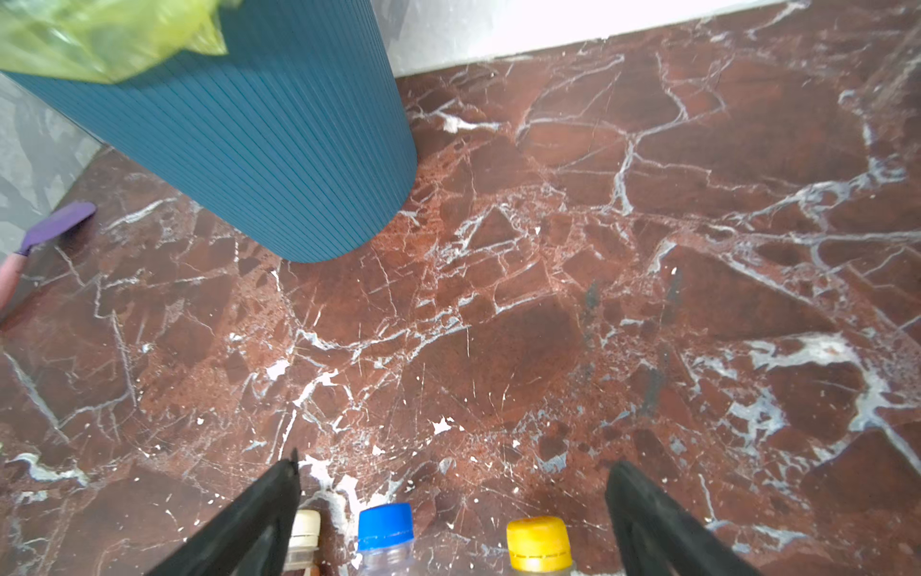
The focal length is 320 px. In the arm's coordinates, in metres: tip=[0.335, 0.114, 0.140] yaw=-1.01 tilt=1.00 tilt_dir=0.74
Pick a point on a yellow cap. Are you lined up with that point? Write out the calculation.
Yellow cap: at (538, 538)
Spot straight below the gripper: (502, 479)
Error right in the picture ≈ 0.020 m
Error up in the picture ≈ -0.024 m
Picture right, in the arm's axes = (cos(yaw), sin(yaw)) = (cos(-1.01), sin(-1.01)) = (0.532, -0.847)
Picture up, in the arm's axes = (-sin(yaw), cos(yaw)) = (0.847, 0.532)
Move = error right × picture right + error up × picture up = 0.020 × (0.532, -0.847) + (-0.024) × (0.847, 0.532) = (-0.010, -0.030) m
New position = tip + move = (0.335, 0.114) + (-0.010, -0.030) = (0.325, 0.084) m
Distance to move = √((-0.010)² + (-0.030)²) = 0.032 m
Lined up (within 0.02 m)? 0.032 ≥ 0.02, so no
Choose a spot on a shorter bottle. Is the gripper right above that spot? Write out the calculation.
Shorter bottle: at (385, 522)
Spot straight below the gripper: (502, 479)
Error right in the picture ≈ -0.059 m
Error up in the picture ≈ -0.019 m
Picture right, in the arm's axes = (cos(yaw), sin(yaw)) = (cos(-1.01), sin(-1.01)) = (0.532, -0.847)
Picture up, in the arm's axes = (-sin(yaw), cos(yaw)) = (0.847, 0.532)
Move = error right × picture right + error up × picture up = -0.059 × (0.532, -0.847) + (-0.019) × (0.847, 0.532) = (-0.047, 0.040) m
New position = tip + move = (0.335, 0.114) + (-0.047, 0.040) = (0.288, 0.154) m
Distance to move = √((-0.047)² + 0.040²) = 0.062 m
Lined up (within 0.02 m)? 0.062 ≥ 0.02, so no
